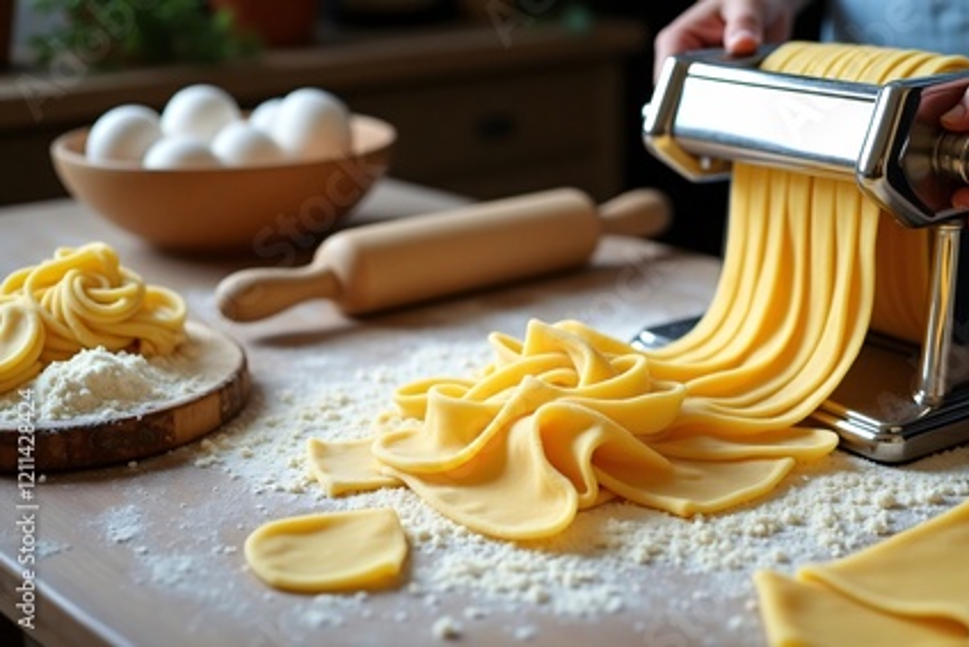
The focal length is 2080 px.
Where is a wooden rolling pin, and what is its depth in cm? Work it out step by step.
Location: (444, 252)
Endpoints: (220, 302), (668, 206)
Size in the image = √((668 - 220)² + (302 - 206)²) = 458 px
Physical size ≈ 29.6 cm
Distance = focal length · physical size / size in the image = 2080 · 29.6 / 458 = 134.4 cm
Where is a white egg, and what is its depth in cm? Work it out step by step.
Location: (314, 124)
Endpoints: (279, 108), (350, 145)
Size in the image = √((350 - 279)² + (145 - 108)²) = 80 px
Physical size ≈ 5.5 cm
Distance = focal length · physical size / size in the image = 2080 · 5.5 / 80 = 143.0 cm
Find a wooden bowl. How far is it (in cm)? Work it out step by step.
Location: (229, 197)
Endpoints: (78, 197), (385, 170)
Size in the image = √((385 - 78)² + (197 - 170)²) = 308 px
Physical size ≈ 20.7 cm
Distance = focal length · physical size / size in the image = 2080 · 20.7 / 308 = 139.8 cm
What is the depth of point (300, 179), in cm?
140.7
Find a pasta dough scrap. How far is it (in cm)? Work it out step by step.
Location: (330, 552)
Endpoints: (247, 556), (407, 545)
Size in the image = √((407 - 247)² + (556 - 545)²) = 160 px
Physical size ≈ 7.6 cm
Distance = focal length · physical size / size in the image = 2080 · 7.6 / 160 = 98.8 cm
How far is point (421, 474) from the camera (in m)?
1.049
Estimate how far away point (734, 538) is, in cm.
100.2
